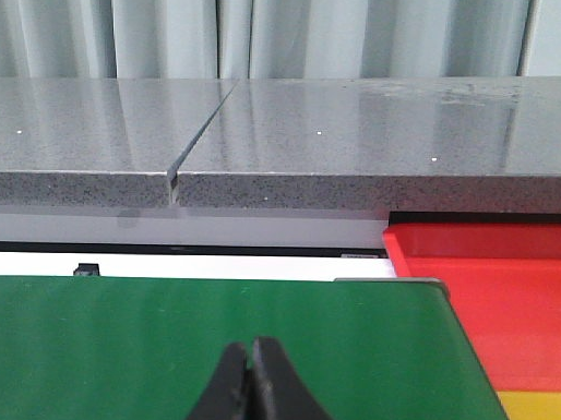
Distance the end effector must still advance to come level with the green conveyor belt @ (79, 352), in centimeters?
17.5 cm
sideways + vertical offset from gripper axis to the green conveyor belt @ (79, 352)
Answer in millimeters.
Left 103 mm / down 105 mm
